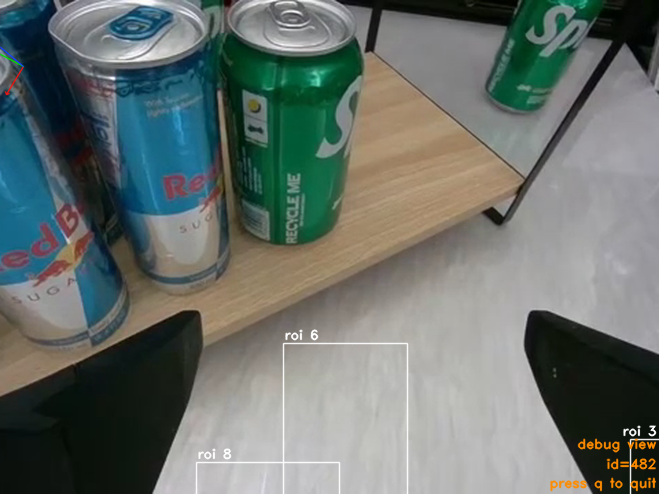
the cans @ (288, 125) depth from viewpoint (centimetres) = 19
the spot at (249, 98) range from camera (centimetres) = 19
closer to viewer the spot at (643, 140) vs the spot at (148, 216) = spot at (148, 216)
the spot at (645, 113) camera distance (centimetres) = 48
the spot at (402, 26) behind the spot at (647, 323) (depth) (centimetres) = 24
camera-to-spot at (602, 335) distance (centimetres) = 9
